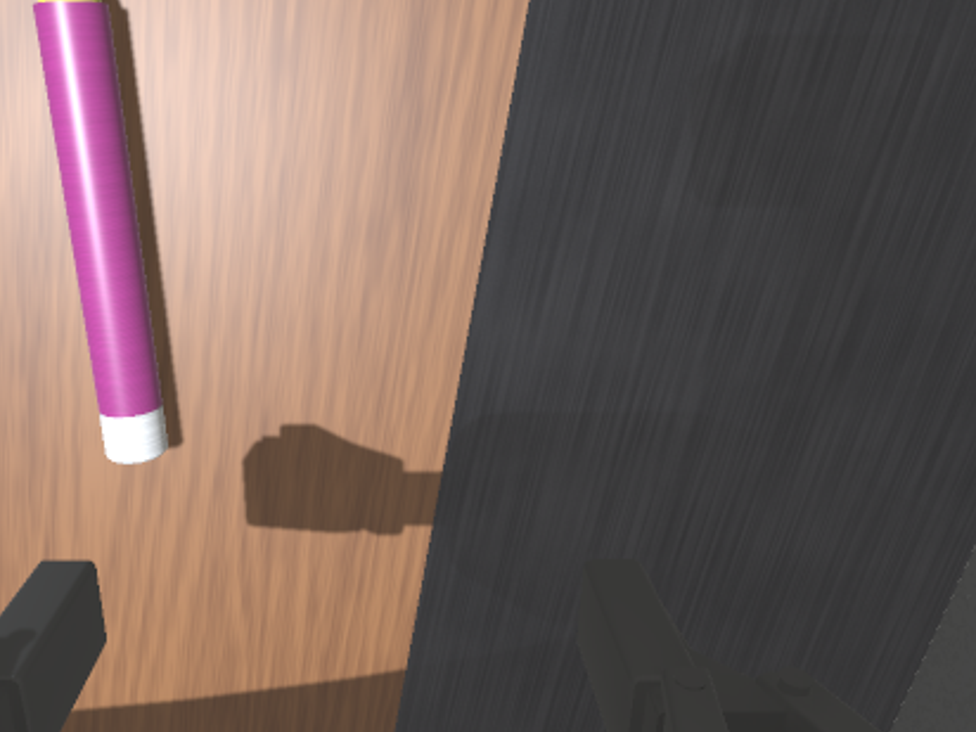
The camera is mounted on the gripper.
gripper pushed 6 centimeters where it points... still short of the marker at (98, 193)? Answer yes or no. Yes
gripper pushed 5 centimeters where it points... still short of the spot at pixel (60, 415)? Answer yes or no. Yes
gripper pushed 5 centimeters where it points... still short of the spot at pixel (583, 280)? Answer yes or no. Yes
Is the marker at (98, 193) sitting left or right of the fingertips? Left
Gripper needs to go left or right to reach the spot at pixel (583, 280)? Right
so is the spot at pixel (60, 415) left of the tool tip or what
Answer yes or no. Yes
